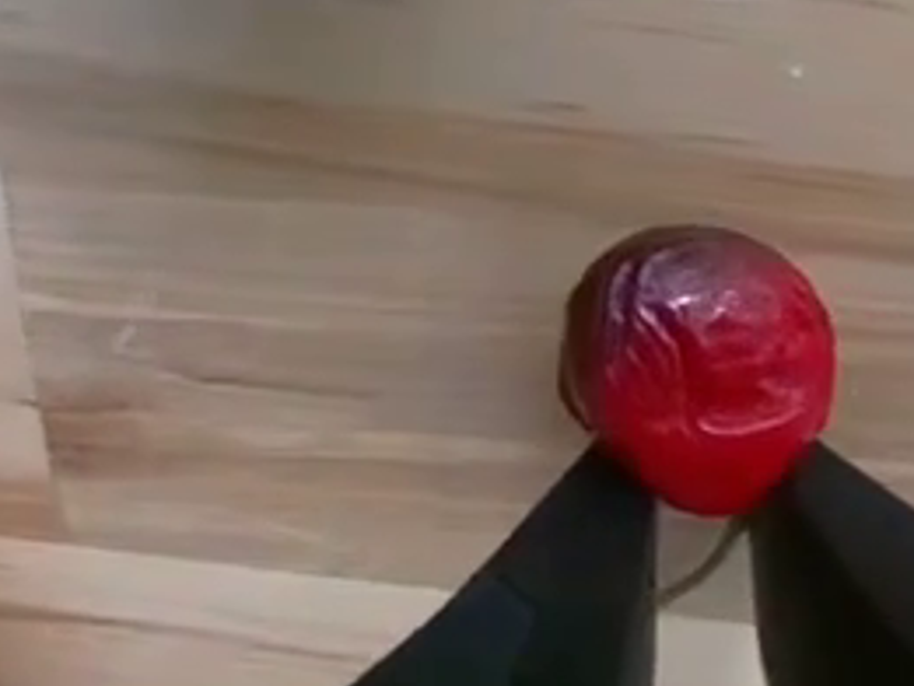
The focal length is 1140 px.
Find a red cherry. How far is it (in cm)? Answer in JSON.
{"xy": [698, 344], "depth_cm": 9.3}
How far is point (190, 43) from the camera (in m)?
0.10
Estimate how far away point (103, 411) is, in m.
0.11
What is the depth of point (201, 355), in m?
0.11
